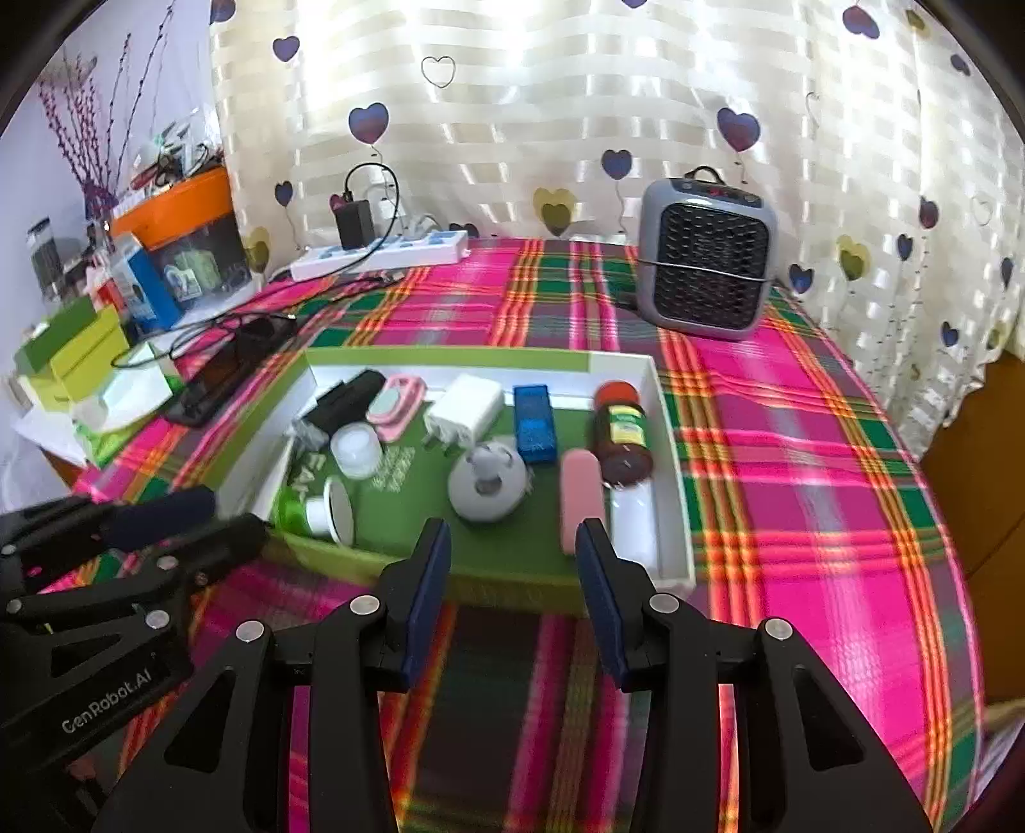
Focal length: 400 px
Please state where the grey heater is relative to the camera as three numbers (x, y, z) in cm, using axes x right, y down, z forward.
[14.9, -14.8, 24.6]
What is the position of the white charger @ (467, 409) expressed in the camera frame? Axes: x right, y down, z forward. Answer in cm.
[-2.3, -1.1, 21.7]
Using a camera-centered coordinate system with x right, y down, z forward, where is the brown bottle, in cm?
[5.4, -0.3, 18.5]
